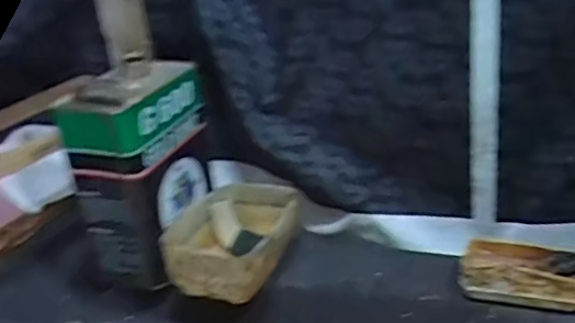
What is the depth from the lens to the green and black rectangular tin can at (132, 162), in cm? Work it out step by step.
Opposite edges: (154, 61), (153, 289)
Real size across the view ≈ 28.8 cm
Size in pixels = √((154 - 153)² + (289 - 61)²) = 228 px
Focal length ≈ 610 px
Distance = focal length · real size / size in pixels = 610 · 28.8 / 228 = 77.1 cm
